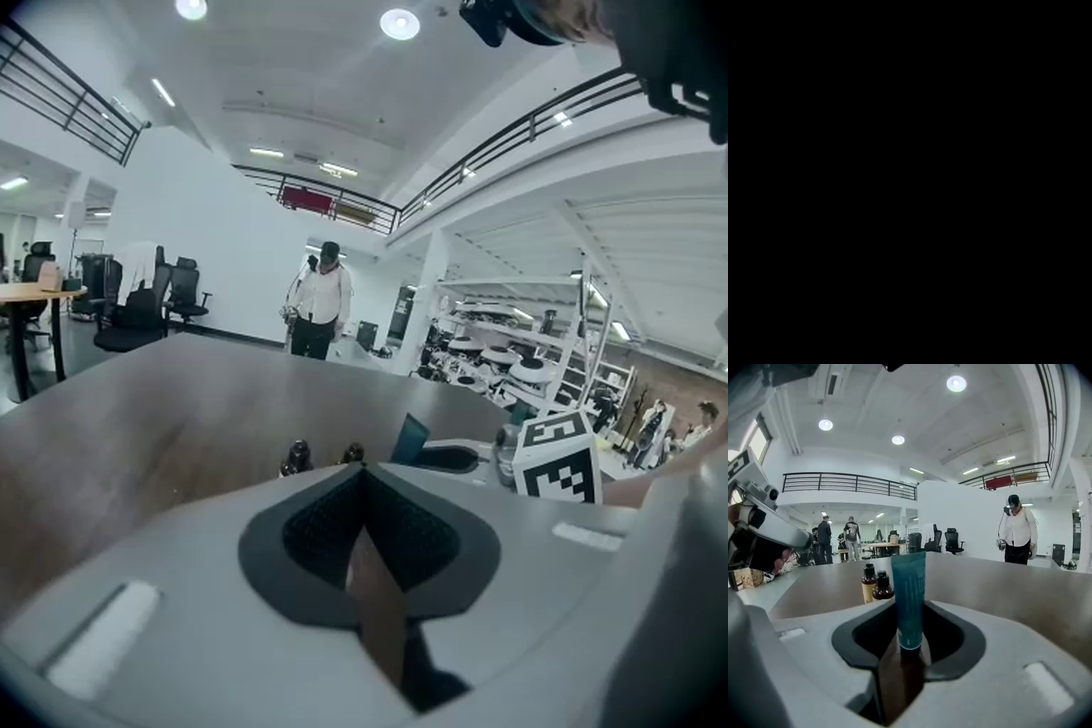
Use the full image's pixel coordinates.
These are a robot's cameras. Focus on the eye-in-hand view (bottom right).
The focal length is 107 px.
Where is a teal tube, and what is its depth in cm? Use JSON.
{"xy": [908, 595], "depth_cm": 9.0}
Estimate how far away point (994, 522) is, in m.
2.695
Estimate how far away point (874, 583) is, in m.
0.169
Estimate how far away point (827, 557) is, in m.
3.256
